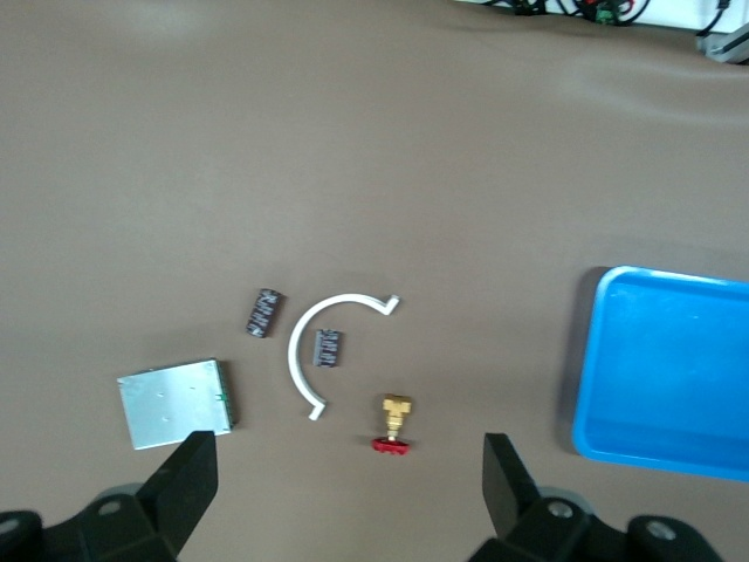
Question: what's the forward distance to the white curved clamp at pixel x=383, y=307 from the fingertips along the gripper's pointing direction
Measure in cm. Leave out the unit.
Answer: 43.5

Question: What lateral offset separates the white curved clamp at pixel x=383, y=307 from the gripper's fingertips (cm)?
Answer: right: 1.6

